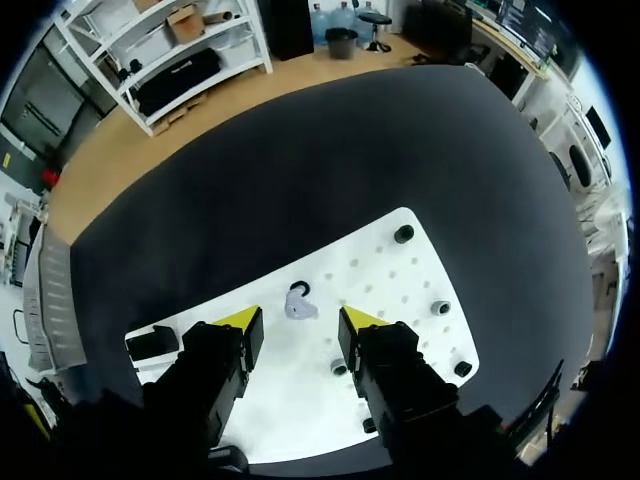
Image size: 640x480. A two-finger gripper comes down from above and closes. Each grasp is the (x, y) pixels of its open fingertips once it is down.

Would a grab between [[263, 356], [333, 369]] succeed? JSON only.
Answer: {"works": false, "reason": "misses"}

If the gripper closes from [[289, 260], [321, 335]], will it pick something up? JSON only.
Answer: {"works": true}

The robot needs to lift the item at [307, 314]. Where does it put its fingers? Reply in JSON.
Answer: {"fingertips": [[275, 298], [334, 299]]}

